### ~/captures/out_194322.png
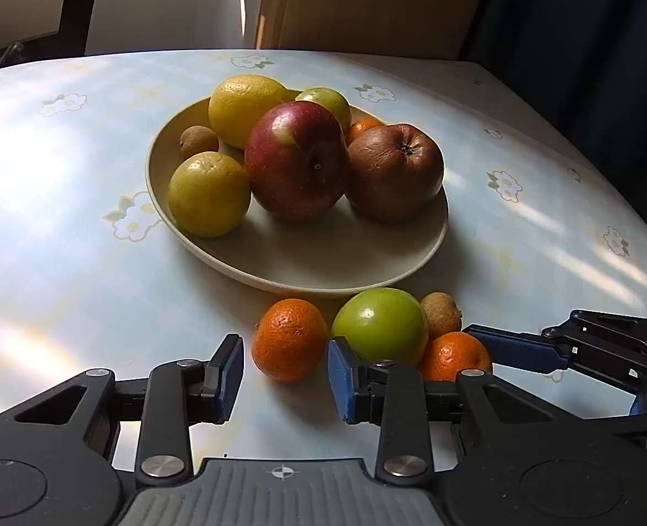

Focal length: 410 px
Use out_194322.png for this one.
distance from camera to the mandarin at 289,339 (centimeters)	17
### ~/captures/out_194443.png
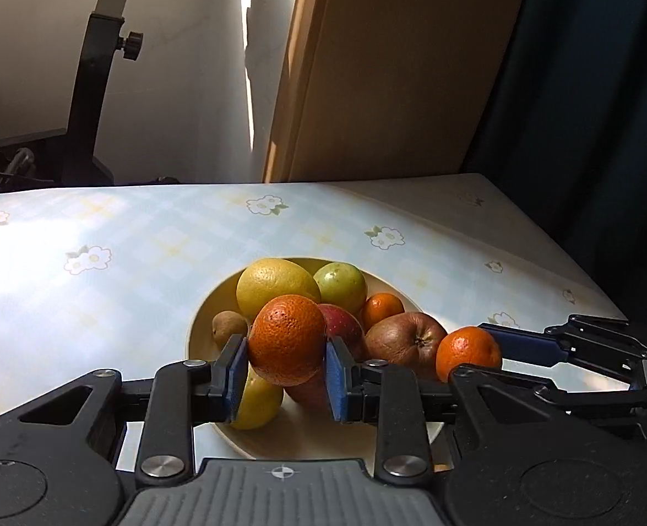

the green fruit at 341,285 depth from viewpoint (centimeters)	32
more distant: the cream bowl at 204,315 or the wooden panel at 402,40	wooden panel
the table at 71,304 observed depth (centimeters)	29
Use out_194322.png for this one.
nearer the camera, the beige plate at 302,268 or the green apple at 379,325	green apple
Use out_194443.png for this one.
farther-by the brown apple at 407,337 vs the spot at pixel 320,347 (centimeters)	12
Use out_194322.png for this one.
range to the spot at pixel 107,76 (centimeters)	33
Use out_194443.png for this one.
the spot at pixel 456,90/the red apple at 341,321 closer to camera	red apple at 341,321
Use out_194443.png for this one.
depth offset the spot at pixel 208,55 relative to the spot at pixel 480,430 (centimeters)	81
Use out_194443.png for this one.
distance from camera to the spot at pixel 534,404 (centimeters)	8
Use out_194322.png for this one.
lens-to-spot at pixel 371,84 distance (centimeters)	42
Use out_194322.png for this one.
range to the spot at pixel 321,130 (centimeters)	22
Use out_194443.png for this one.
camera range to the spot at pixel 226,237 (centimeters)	40
